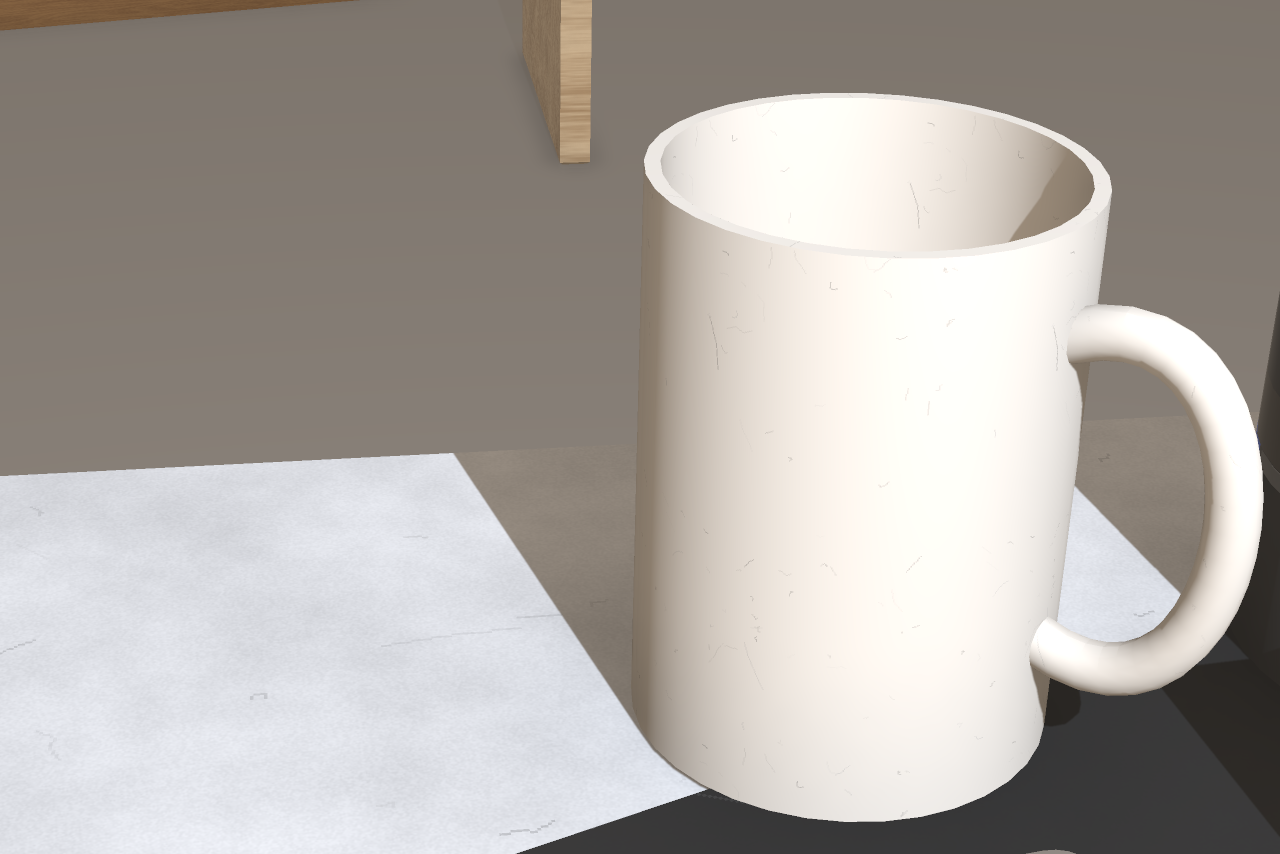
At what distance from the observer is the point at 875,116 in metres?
0.435

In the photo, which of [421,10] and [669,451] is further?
[421,10]

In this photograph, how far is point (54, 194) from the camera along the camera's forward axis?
2944 millimetres

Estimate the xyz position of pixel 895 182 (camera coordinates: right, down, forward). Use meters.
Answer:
(0.051, -0.049, 0.440)

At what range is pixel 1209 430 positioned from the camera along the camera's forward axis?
37.7 cm

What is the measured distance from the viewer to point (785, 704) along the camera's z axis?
1.327 ft

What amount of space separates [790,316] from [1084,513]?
0.177 metres

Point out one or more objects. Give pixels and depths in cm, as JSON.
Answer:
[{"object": "mug", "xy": [887, 451], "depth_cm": 37.8}]

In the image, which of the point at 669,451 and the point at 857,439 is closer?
the point at 857,439

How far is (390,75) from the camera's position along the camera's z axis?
3416 millimetres

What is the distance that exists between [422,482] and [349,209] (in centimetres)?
243.2

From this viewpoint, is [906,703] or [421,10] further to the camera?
[421,10]

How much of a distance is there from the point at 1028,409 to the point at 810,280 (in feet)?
0.157

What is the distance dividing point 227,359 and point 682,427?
2166mm

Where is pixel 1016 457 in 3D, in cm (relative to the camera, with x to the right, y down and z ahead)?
(6.6, 0.5, 38.7)

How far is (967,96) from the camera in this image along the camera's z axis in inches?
133.37

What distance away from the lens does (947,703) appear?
40.5cm

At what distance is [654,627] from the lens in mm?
422
